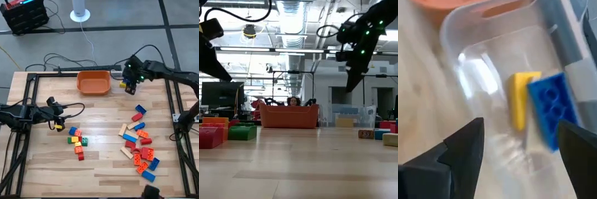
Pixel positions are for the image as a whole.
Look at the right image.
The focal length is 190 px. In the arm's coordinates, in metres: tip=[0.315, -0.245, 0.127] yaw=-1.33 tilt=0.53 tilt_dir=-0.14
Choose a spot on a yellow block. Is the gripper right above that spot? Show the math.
Yellow block: pixel (521, 98)
Spot straight below the gripper: (490, 121)
Error right in the picture ≈ 0.027 m
Error up in the picture ≈ 0.024 m
Picture right, in the arm's axes = (cos(yaw), sin(yaw)) = (cos(-1.33), sin(-1.33)) = (0.238, -0.971)
Picture up, in the arm's axes = (-sin(yaw), cos(yaw)) = (0.971, 0.238)
Move = error right · picture right + error up · picture up = 0.027 · (0.238, -0.971) + 0.024 · (0.971, 0.238) = (0.030, -0.021) m
New position = tip + move = (0.315, -0.245) + (0.030, -0.021) = (0.345, -0.266) m
Length of the move = √(0.030² + (-0.021)²) = 0.037 m
Lined up (within 0.02 m)? 0.037 ≥ 0.02, so no
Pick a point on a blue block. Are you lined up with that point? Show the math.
Blue block: pixel (553, 107)
Spot straight below the gripper: (490, 121)
Error right in the picture ≈ 0.054 m
Error up in the picture ≈ 0.016 m
Picture right, in the arm's axes = (cos(yaw), sin(yaw)) = (cos(-1.33), sin(-1.33)) = (0.238, -0.971)
Picture up, in the arm's axes = (-sin(yaw), cos(yaw)) = (0.971, 0.238)
Move = error right · picture right + error up · picture up = 0.054 · (0.238, -0.971) + 0.016 · (0.971, 0.238) = (0.028, -0.049) m
New position = tip + move = (0.315, -0.245) + (0.028, -0.049) = (0.343, -0.294) m
Length of the move = √(0.028² + (-0.049)²) = 0.056 m
Lined up (within 0.02 m)? 0.056 ≥ 0.02, so no
